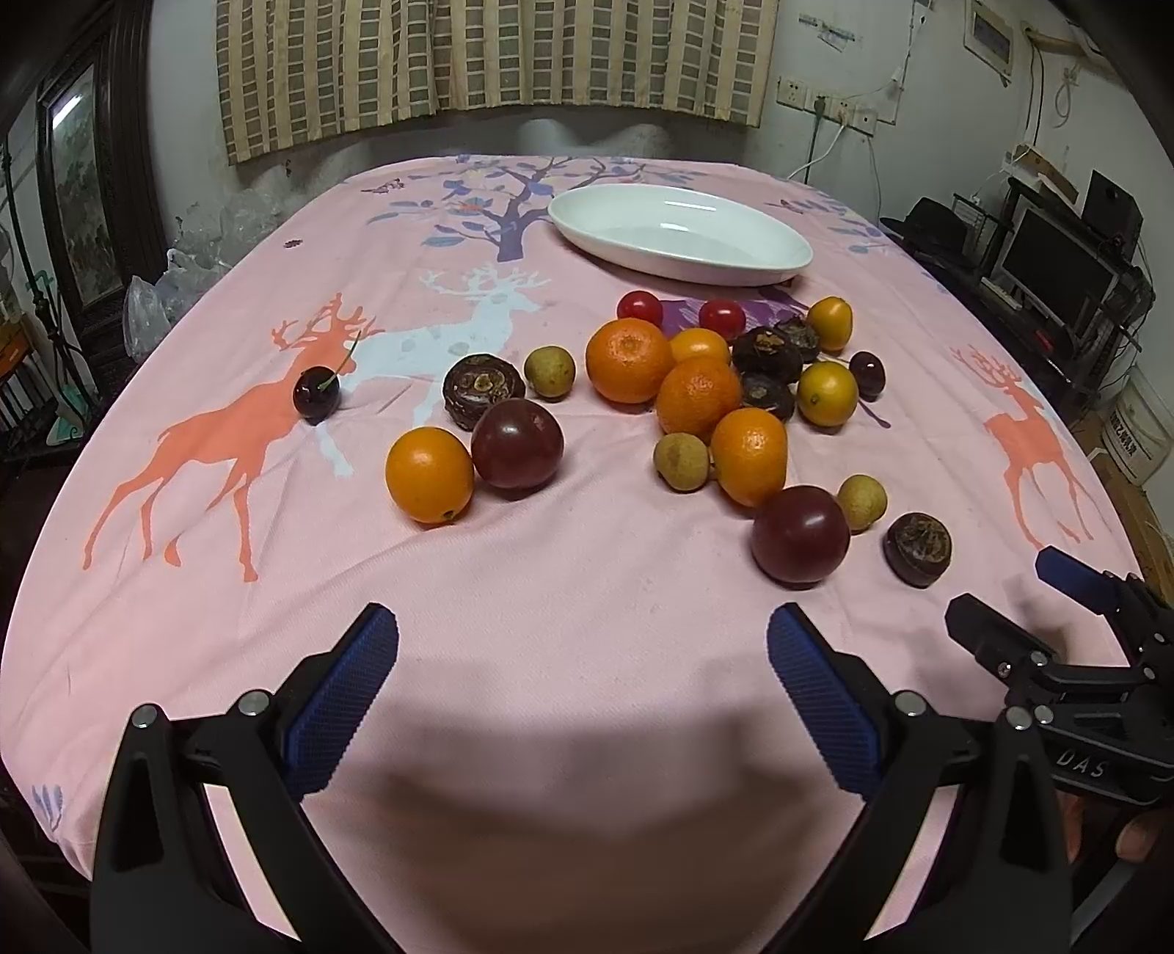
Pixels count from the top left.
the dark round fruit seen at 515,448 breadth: 3.8cm
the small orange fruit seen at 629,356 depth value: 21.6cm
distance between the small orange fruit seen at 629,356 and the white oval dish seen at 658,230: 28.5cm
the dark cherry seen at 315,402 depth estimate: 21.1cm
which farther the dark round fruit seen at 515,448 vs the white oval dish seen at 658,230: The white oval dish
